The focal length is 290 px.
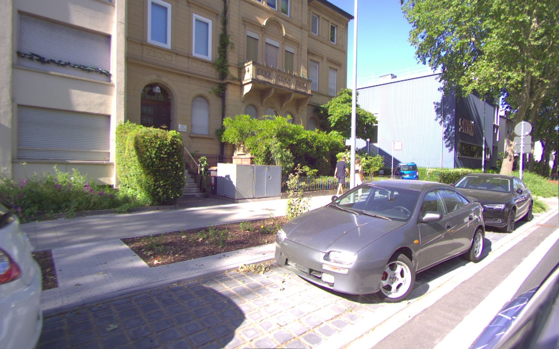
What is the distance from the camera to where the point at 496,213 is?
23.4ft

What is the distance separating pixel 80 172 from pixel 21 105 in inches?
101

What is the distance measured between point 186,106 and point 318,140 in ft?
21.9

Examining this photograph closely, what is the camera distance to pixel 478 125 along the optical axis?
37.2m

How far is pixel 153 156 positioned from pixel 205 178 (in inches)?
243

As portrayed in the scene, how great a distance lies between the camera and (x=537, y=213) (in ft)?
34.6

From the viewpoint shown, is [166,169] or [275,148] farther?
[275,148]

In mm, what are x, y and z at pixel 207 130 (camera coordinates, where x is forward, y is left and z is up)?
(14311, 3370, 1960)

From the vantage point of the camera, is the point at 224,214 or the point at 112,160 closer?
the point at 224,214

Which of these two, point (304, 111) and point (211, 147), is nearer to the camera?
point (211, 147)

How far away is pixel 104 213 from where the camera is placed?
7.37 metres

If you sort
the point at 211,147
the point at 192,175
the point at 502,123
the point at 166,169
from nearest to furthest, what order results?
the point at 166,169 < the point at 192,175 < the point at 211,147 < the point at 502,123

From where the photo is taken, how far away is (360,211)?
17.3 ft

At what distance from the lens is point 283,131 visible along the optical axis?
46.7ft

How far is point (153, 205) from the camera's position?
8190mm

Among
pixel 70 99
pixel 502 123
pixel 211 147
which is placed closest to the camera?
pixel 70 99

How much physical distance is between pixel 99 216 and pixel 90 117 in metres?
4.94

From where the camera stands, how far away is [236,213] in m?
7.77

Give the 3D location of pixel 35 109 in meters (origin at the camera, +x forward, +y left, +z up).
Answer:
(9.35, 7.75, 1.92)

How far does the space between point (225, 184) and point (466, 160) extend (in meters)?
34.5

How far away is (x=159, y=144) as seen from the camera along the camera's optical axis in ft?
26.3

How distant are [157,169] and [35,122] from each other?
485 centimetres

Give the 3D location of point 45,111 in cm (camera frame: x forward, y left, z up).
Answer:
(951, 758, 188)
